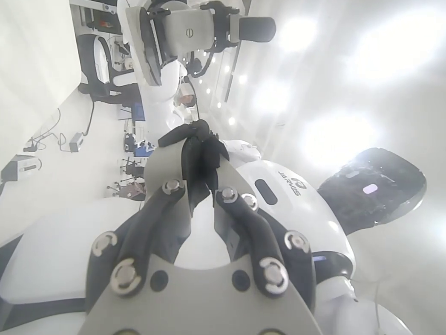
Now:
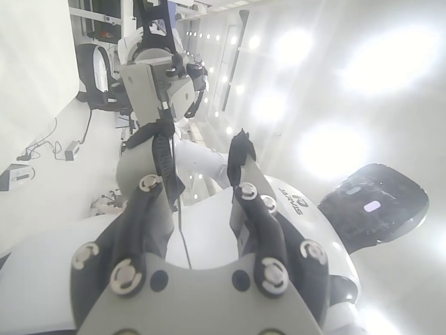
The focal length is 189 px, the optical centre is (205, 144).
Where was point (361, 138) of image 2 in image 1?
[366, 127]
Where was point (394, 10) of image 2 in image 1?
out of view
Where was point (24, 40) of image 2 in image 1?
[27, 28]
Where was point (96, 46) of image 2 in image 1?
[96, 36]
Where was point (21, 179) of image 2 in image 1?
[29, 170]
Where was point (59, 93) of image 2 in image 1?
[63, 82]
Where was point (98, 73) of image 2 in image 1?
[99, 64]
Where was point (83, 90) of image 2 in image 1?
[85, 81]
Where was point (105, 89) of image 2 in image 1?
[106, 80]
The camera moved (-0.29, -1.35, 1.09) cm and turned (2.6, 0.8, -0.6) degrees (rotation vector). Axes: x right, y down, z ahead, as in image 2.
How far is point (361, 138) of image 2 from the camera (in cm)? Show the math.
Match in image 1: (366, 127)
Lens distortion: small
With the camera's turn undone = (366, 127) rotated by (-2.6, -0.8, 0.6) degrees = (361, 137)
Disparity in y = 137 - 138 = -1 px, too small to triangulate
Depth ≈ 367.1 cm
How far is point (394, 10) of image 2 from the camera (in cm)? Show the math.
Match in image 1: out of view, so can't triangulate
Depth ≈ 336.5 cm
